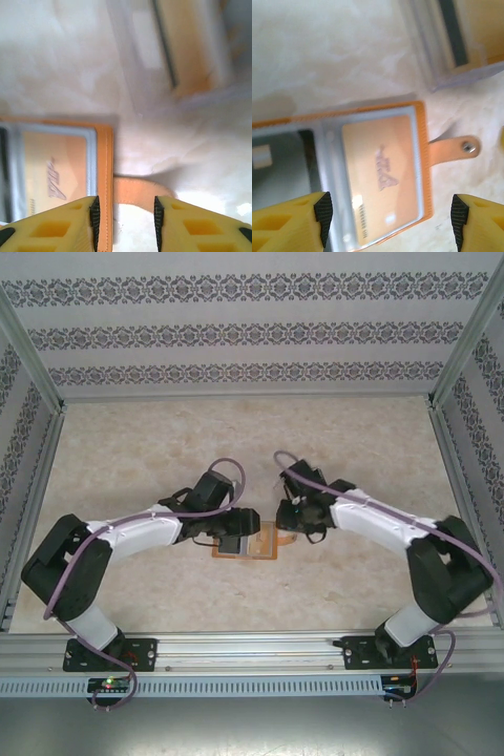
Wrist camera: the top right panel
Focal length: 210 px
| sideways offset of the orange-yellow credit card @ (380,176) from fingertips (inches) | left 0.3 |
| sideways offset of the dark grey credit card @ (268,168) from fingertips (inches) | left 2.6 |
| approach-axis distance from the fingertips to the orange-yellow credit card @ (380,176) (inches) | 1.9 |
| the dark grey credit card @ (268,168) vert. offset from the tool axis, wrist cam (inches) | up 0.2 |
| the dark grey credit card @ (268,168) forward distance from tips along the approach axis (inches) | 0.7 |
